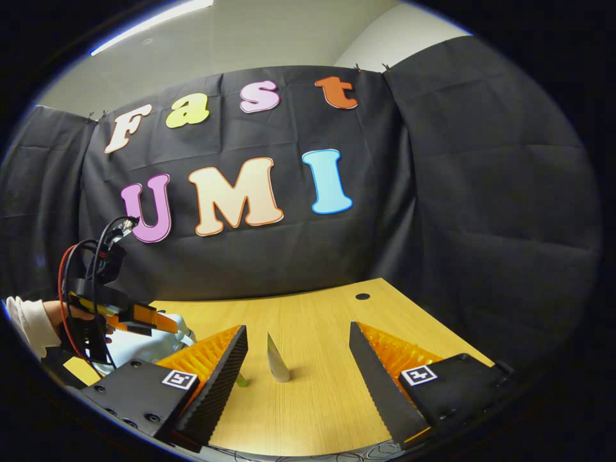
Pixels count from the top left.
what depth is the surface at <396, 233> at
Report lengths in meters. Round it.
0.93 m

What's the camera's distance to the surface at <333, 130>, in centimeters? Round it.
85 cm

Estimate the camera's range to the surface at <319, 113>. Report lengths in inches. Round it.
33 in

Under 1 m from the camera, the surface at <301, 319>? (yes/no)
yes

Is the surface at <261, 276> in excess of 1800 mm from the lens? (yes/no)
no

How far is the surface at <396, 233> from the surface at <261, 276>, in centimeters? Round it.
66 cm

